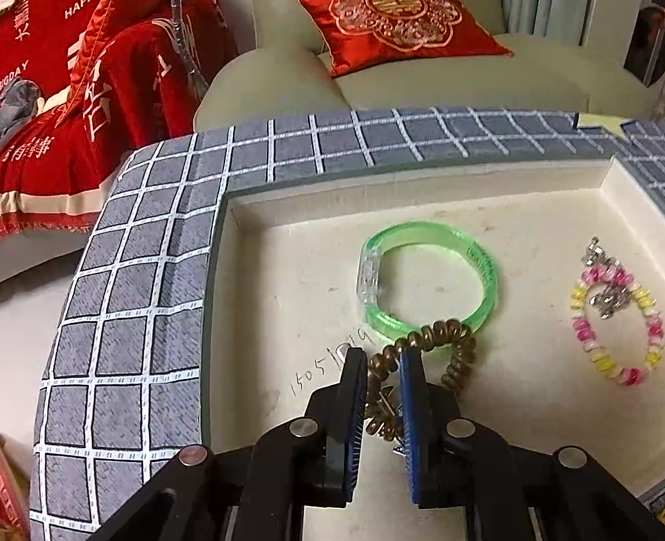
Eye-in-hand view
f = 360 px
Is pixel (419, 137) nearer the camera than pixel (165, 300), or is it the reverse? Tell me briefly.
Answer: Pixel (165, 300), by the look of it.
Which is nearer in depth, pixel (273, 438) or pixel (550, 361)? Answer in a sentence.
Answer: Pixel (273, 438) is in front.
How far off is pixel (638, 107) from pixel (165, 300) (centimetres)? Round it. Tell me briefly.
Answer: 88 cm
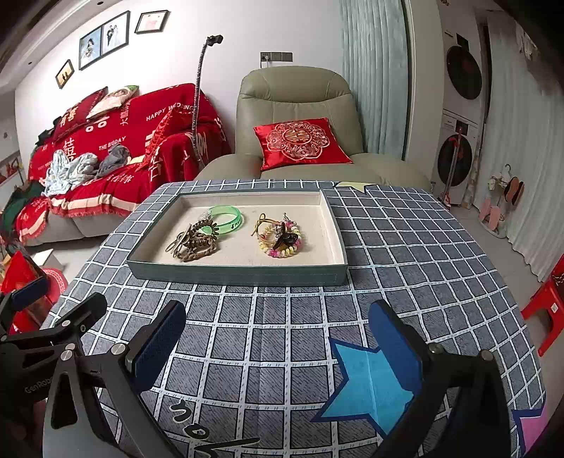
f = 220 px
Is pixel (110, 309) nearer the camera than pixel (312, 199), or is it the reverse? Tell me briefly.
Answer: Pixel (110, 309), by the look of it.
Which is nearer in depth, pixel (247, 382) or pixel (422, 185)? Answer in a sentence.
Answer: Pixel (247, 382) is in front.
How far off is pixel (422, 185) from pixel (149, 130) (centimetres)? Round it. Tell me briefly.
Answer: 175 cm
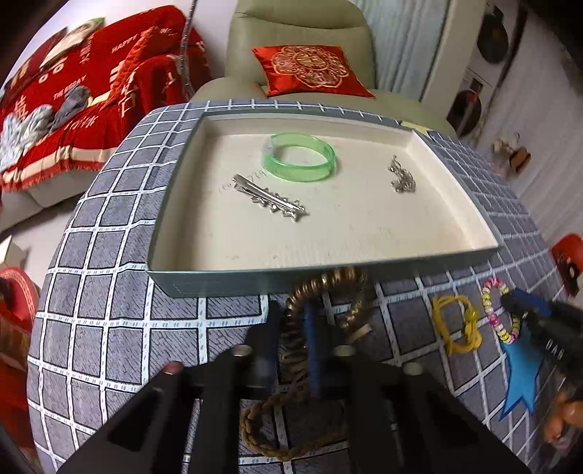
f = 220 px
Is pixel (425, 342) nearer the camera than pixel (277, 147), or is it the reverse? Tell me briefly.
Answer: Pixel (425, 342), by the look of it.
Which is nearer in depth, pixel (187, 146) or pixel (203, 125)? Answer in a sentence.
Answer: Pixel (187, 146) is in front.
How far off is pixel (203, 125) from pixel (425, 342) (centimetres)? Round it. Tell me briefly.
Answer: 30 cm
